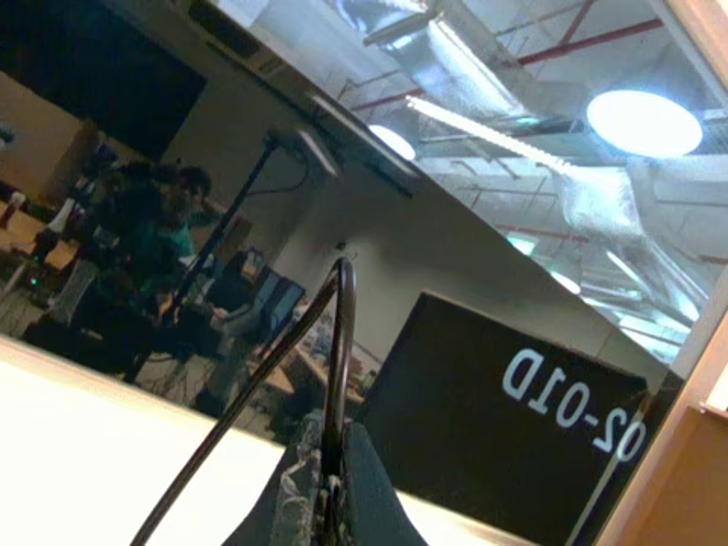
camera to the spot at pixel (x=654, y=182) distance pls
993 mm from the camera.

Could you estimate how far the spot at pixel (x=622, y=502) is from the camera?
1028 mm or so.

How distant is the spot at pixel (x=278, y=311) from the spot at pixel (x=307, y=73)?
roughly 321 mm

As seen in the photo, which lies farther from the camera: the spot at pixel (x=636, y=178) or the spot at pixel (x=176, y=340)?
Looks like the spot at pixel (x=636, y=178).

